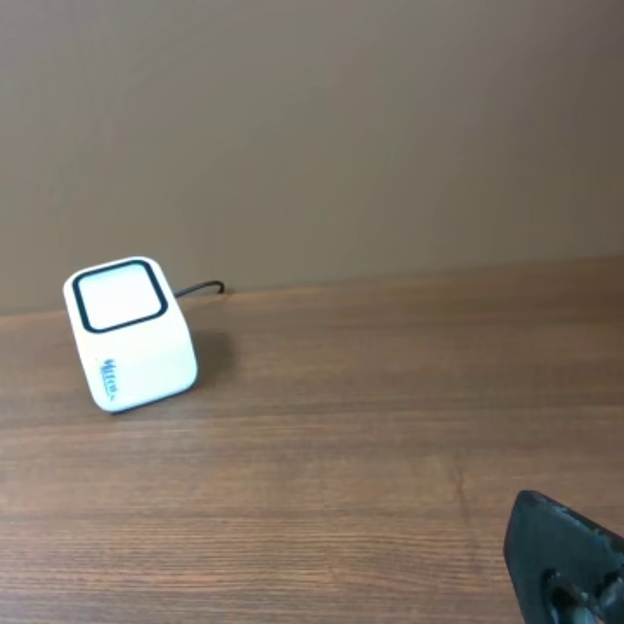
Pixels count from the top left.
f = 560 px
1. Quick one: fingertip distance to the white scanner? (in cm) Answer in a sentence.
The gap between the jaw tips and the white scanner is about 37.0 cm.
